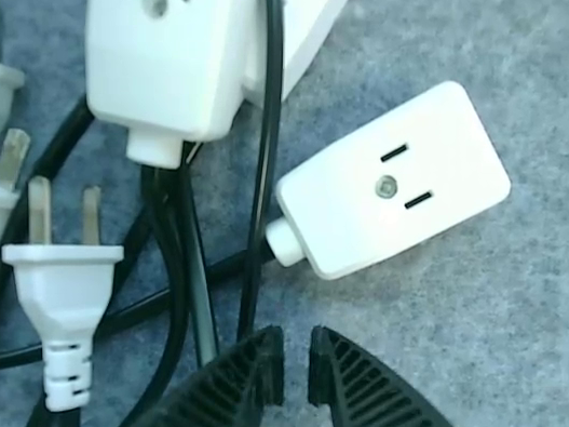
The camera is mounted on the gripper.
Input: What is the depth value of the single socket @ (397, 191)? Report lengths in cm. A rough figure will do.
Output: 11
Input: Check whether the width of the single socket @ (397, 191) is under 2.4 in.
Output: Yes
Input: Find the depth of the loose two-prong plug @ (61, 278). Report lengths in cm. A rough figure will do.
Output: 11
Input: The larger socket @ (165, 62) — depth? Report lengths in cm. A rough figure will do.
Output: 10
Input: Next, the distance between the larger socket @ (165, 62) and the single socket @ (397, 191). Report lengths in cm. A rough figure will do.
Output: 6
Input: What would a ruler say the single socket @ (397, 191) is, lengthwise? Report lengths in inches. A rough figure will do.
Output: 2
